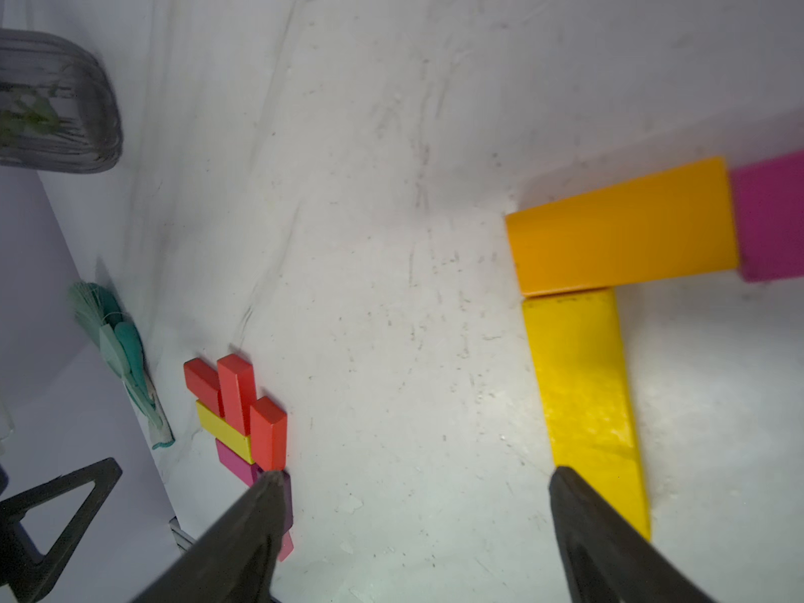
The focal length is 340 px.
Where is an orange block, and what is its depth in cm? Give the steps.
Location: (237, 382)
Opposite edges: (233, 354), (244, 435)
Span in the image = √((244 - 233)² + (435 - 354)²) = 82 px
Real span ≈ 6.6 cm
Distance from the camera = focal length × real span / span in the image = 340 × 6.6 / 82 = 27.4 cm
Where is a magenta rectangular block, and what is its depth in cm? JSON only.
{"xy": [793, 197], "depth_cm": 8.3}
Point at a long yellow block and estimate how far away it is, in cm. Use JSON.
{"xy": [237, 442], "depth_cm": 30.7}
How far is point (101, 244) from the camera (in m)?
0.42
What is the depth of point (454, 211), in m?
0.15
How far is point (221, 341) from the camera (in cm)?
30.5
